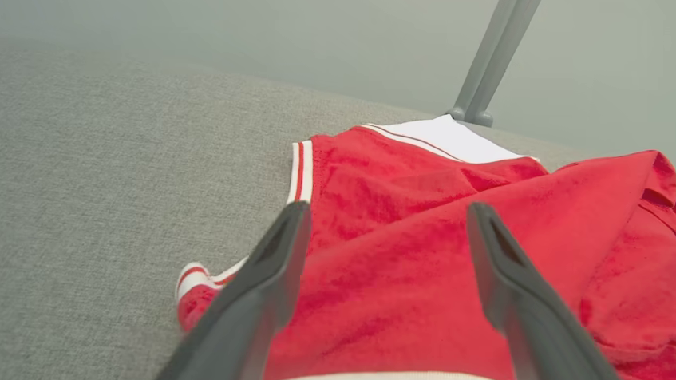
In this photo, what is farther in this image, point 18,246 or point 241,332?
point 18,246

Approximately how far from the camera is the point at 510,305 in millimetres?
77

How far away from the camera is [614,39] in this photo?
0.58 m

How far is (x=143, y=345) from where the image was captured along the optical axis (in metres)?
0.17

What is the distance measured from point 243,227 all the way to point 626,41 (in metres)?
0.69

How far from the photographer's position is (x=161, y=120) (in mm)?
294

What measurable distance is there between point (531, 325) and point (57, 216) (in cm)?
23.5

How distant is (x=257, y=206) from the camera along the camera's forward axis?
246 millimetres

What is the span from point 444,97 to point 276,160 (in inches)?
19.83

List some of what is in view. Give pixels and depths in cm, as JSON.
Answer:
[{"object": "grey metal post", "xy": [504, 22], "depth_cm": 59.8}]

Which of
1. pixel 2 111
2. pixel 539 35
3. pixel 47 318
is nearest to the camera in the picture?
pixel 47 318

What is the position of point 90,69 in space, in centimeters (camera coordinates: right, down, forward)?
(-20.3, -10.0, 33.4)

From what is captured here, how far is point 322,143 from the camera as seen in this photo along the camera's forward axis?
0.29 metres

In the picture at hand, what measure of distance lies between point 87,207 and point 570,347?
0.24 m

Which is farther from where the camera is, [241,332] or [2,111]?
[2,111]

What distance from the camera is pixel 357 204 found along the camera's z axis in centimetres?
24.7

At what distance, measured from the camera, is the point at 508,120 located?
0.70 metres

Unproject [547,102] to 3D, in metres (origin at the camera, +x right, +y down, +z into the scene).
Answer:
(0.380, -0.159, 0.667)
